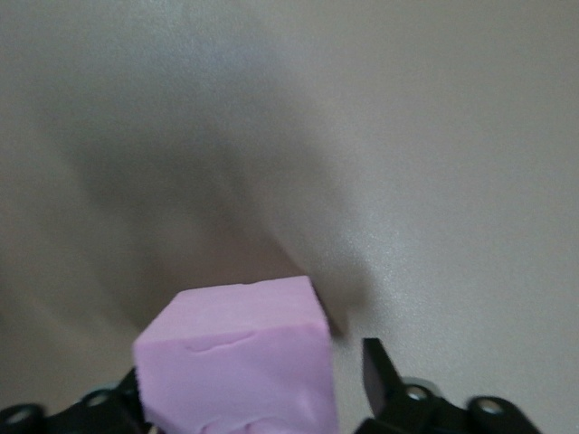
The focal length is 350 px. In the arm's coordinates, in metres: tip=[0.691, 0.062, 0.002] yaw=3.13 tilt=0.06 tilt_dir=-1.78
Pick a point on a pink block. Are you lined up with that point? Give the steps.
Pink block: at (241, 362)
Going straight down, the gripper lands at: (268, 345)
Gap right in the image ≈ -0.004 m
Gap up in the image ≈ 0.022 m (measured parallel to the ground, though from here the point appears below the landing spot)
Image right, in the arm's axes = (cos(yaw), sin(yaw)) = (cos(3.13), sin(3.13)) = (-1.000, 0.012)
Image up, in the arm's axes = (-sin(yaw), cos(yaw)) = (-0.012, -1.000)
Move = gap right × image right + gap up × image up = -0.004 × (-1.000, 0.012) + 0.022 × (-0.012, -1.000) = (0.004, -0.022) m
New position = tip + move = (0.691, 0.062) + (0.004, -0.022) = (0.695, 0.040) m
Distance to move = √(0.004² + (-0.022)²) = 0.022 m
Lined up (within 0.02 m)? 0.022 ≥ 0.02, so no
